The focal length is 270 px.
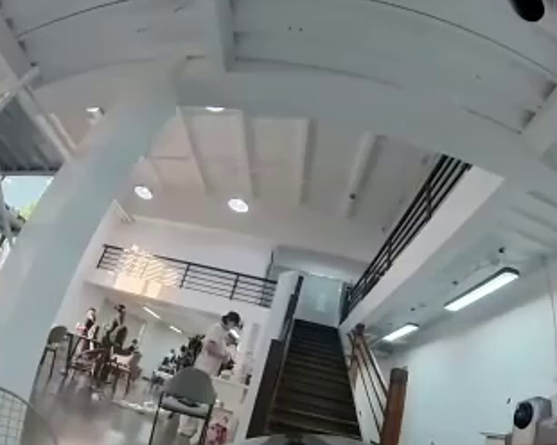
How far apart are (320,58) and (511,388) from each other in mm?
3398

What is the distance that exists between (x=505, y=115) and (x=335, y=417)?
355.4 centimetres

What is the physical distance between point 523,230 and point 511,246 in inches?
10.37

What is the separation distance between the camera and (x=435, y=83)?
1.510 metres

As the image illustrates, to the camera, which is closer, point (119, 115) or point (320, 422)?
point (119, 115)

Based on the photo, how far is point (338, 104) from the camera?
162.6 cm

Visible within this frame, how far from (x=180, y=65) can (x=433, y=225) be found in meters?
2.574

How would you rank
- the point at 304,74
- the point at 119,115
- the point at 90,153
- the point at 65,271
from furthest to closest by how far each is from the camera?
1. the point at 304,74
2. the point at 119,115
3. the point at 90,153
4. the point at 65,271

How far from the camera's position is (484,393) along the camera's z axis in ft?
7.236

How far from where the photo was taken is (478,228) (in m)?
1.950

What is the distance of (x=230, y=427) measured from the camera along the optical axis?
2083mm

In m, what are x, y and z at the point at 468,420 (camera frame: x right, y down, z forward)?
(2.329, 2.230, 2.220)

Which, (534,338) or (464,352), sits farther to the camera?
(464,352)

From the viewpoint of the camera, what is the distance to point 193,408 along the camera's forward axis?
192.1 cm

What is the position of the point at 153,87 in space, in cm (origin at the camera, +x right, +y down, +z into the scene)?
(-73.8, -85.1, 159.0)

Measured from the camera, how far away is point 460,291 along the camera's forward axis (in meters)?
3.105

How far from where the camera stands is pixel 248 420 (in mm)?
2052

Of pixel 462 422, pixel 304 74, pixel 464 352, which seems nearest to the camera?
pixel 304 74

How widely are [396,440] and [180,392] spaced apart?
6.897ft

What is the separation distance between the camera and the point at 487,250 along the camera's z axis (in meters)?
2.415

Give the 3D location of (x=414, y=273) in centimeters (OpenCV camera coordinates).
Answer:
(150.0, 50.7, 276.3)

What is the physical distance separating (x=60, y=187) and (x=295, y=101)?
1.341 meters

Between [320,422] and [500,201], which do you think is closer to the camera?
[500,201]
